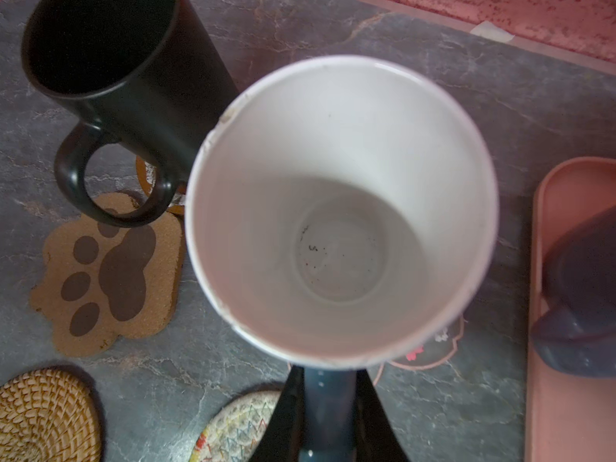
Query: Is distance camera to point (530, 31) smaller than 10 cm?
1: No 2: Yes
Result: 1
Query: Is distance camera to point (164, 429) smaller than 8 cm?
1: No 2: Yes
Result: 1
Query: Is distance camera to point (606, 394) smaller than 6.4 cm?
1: No 2: Yes
Result: 1
Query: Is distance camera to point (290, 79) smaller than 20 cm?
1: No 2: Yes
Result: 2
